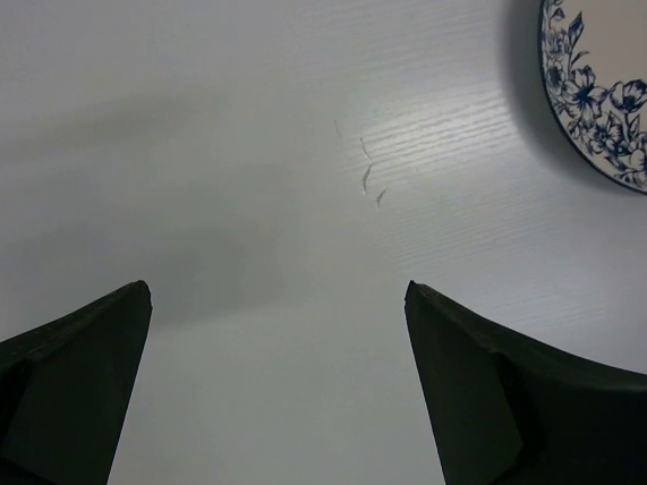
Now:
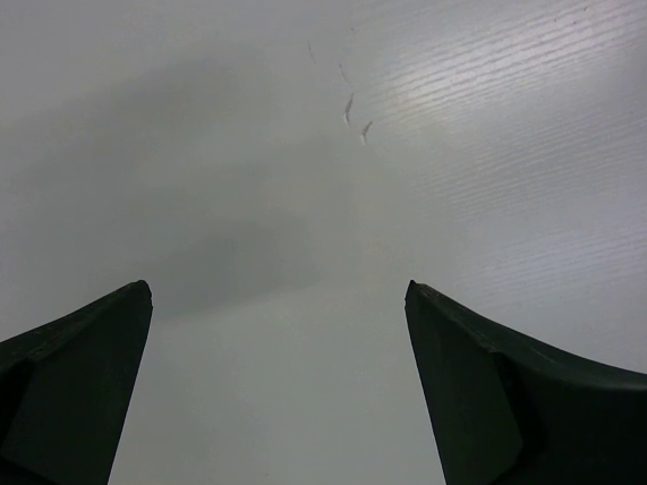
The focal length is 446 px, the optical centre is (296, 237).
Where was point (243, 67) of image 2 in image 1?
[274, 134]
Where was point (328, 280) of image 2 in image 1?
[336, 331]
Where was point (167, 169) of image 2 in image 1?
[193, 221]
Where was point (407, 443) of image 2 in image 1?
out of view
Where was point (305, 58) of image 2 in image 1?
[330, 131]
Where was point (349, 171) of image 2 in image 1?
[363, 232]
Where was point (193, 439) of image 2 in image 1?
out of view
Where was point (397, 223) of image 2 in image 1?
[402, 281]
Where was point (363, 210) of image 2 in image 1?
[373, 268]
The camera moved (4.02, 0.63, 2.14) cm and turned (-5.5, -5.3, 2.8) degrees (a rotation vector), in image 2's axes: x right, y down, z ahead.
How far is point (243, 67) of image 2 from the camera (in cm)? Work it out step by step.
In image 1: (274, 134)
Lens distortion: small
Without the rotation = (274, 134) rotated by (5.5, 5.3, -2.8) degrees = (309, 88)
Disparity in x = 309 - 243 = 66 px
Pixels from centre = 309 - 296 = 13 px
Depth = (focal length · move right - pixels from centre · move ahead) / disparity = (446 · 4.02 - 13 · 2.14) / 66 = (1792.92 - 27.82) / 66 = 1765.1 / 66 = 26.7 cm
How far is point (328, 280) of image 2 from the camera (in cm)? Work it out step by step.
In image 1: (336, 331)
Lens distortion: small
Without the rotation = (336, 331) rotated by (5.5, 5.3, -2.8) degrees = (381, 285)
Disparity in x = 381 - 328 = 53 px
Pixels from centre = 381 - 296 = 85 px
Depth = (focal length · move right - pixels from centre · move ahead) / disparity = (446 · 4.02 - 85 · 2.14) / 53 = (1792.92 - 181.9) / 53 = 1611.02 / 53 = 30.4 cm
